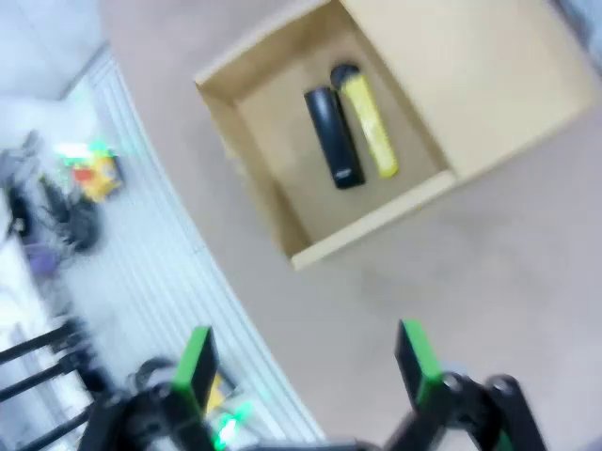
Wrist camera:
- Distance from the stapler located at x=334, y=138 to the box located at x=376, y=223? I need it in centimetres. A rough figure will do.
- The estimated distance from the stapler located at x=334, y=138 to the box located at x=376, y=223 is 10 cm.
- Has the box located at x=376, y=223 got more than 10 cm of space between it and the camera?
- Yes
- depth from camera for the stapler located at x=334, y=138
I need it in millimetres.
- The depth of the stapler located at x=334, y=138 is 345 mm.
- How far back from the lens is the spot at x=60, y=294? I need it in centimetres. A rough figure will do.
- In this image, the depth of the spot at x=60, y=294 is roughly 80 cm.
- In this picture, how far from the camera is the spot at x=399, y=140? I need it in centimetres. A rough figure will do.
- Along the camera's viewing axis, the spot at x=399, y=140 is 37 cm out.
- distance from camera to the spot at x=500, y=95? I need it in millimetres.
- Looking through the camera, the spot at x=500, y=95 is about 259 mm away.
